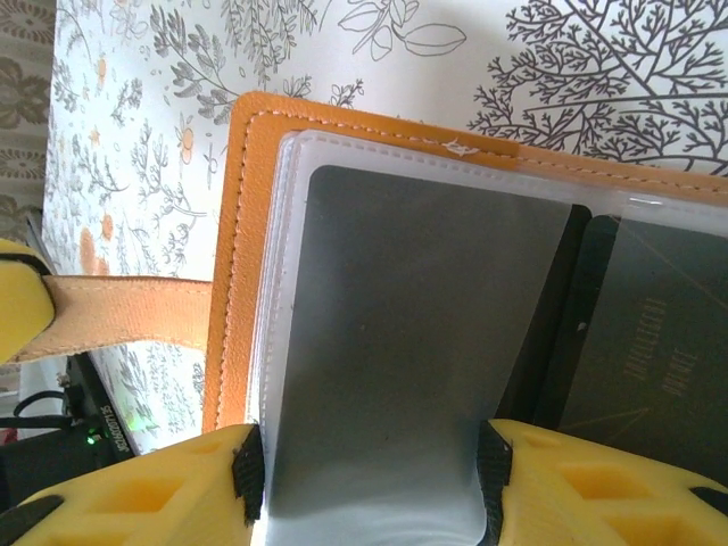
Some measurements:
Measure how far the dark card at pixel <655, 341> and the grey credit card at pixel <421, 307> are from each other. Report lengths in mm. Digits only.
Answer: 40
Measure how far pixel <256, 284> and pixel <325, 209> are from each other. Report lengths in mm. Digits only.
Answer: 29
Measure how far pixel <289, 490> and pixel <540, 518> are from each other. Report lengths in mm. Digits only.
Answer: 47
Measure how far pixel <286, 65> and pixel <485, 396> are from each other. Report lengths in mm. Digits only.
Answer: 138
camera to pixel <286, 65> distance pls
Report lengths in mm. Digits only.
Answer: 164
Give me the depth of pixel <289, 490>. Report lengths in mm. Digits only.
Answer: 87
